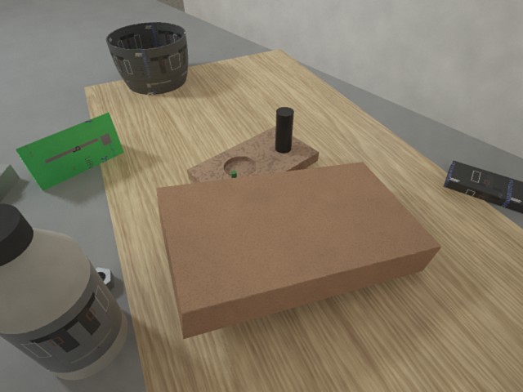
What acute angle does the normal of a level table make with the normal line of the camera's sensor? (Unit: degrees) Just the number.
45
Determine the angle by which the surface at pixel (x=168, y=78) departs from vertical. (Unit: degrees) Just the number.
12
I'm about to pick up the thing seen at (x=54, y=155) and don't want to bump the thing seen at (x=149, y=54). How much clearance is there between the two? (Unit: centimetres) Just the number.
12
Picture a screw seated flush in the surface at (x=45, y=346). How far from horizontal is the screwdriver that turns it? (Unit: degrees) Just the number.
0
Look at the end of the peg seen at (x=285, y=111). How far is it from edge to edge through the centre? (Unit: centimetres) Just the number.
2
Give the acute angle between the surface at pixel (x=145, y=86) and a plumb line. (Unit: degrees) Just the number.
15
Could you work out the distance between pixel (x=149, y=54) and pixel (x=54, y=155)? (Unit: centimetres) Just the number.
20
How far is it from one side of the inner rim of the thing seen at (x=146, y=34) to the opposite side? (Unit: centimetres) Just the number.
11
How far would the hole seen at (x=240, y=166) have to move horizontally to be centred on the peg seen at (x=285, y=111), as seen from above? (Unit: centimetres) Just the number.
6
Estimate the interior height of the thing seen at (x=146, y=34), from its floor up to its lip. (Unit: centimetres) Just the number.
7
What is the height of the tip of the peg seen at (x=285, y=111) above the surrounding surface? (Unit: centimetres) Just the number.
5
